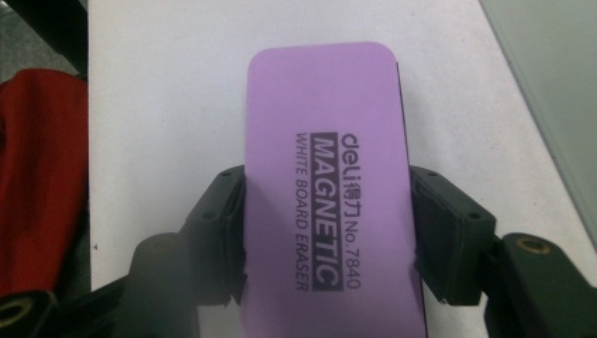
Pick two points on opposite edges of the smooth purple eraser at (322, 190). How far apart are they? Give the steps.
True size ≈ 4.4 cm
Edges: (247, 190), (409, 190)
Size in pixels = 409 - 247 = 162 px
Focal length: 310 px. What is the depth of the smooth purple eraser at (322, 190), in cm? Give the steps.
Depth = focal length × true size / size in pixels = 310 × 4.4 / 162 = 8.4 cm
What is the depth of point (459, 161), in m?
0.118
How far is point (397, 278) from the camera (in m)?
0.078
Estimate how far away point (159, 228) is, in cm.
12.1
